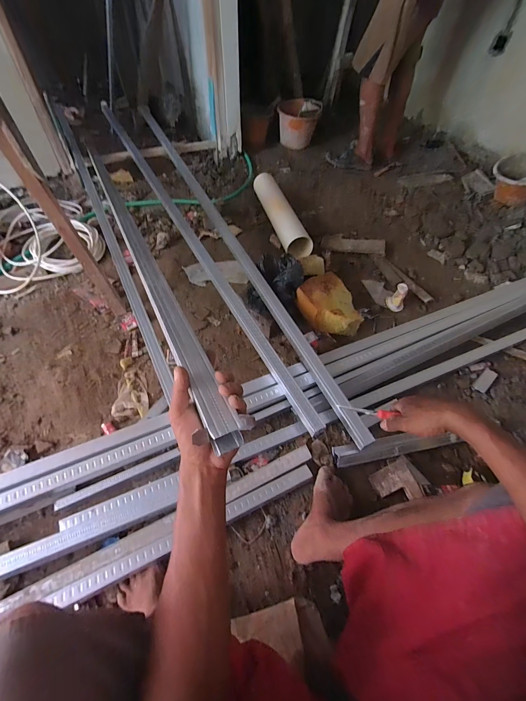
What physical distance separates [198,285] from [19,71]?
1.069 m

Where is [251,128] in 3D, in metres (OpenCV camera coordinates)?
(-0.066, -1.312, 1.798)

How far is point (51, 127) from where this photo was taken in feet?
4.409

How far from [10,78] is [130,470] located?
155.8cm

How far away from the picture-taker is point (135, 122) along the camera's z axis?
86.75 inches

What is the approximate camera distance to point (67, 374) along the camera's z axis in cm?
95.5

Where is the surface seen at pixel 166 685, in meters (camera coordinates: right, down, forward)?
(-0.084, 0.293, 0.266)

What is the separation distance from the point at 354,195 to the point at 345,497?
1.398 m

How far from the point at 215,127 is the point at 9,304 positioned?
1.359 meters

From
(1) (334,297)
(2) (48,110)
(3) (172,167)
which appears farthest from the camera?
(3) (172,167)

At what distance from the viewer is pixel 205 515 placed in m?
0.331

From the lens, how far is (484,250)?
1306mm

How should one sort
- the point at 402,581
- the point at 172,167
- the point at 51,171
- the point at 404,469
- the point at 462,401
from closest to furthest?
the point at 402,581, the point at 404,469, the point at 462,401, the point at 51,171, the point at 172,167

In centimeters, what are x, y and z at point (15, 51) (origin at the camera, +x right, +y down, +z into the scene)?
(-93.2, -112.7, 114.6)

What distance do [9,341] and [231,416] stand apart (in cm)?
108.0

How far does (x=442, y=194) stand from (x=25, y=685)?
2046 mm

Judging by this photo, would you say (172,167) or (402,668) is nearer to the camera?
(402,668)

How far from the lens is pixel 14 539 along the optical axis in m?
0.687

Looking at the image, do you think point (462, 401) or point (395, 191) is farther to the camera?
point (395, 191)

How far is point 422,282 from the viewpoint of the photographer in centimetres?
127.6

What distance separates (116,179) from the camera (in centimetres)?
159.8

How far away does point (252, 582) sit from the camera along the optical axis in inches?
25.00
